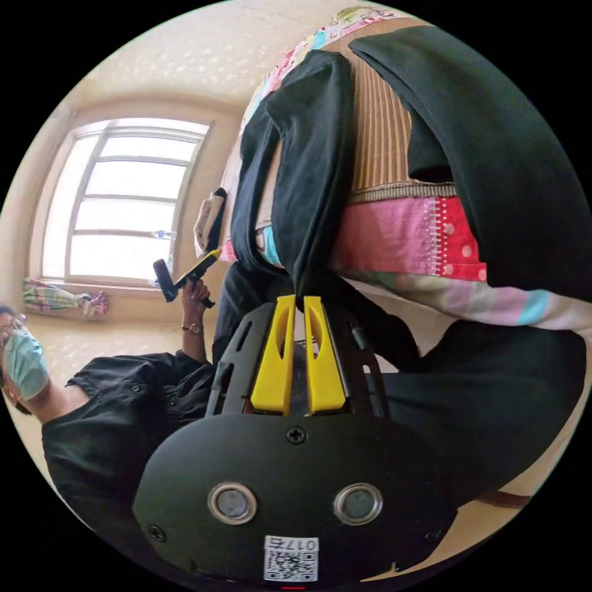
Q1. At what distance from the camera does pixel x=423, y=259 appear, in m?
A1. Depth: 0.141 m.

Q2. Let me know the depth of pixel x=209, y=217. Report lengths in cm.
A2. Its depth is about 84.5 cm.

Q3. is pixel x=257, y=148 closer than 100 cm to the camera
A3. yep

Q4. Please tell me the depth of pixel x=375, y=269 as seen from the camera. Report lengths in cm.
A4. Looks like 18.8 cm.

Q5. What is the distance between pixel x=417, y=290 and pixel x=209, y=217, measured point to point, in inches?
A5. Around 41.0 in, point to point.

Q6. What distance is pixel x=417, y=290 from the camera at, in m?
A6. Depth: 0.168 m.

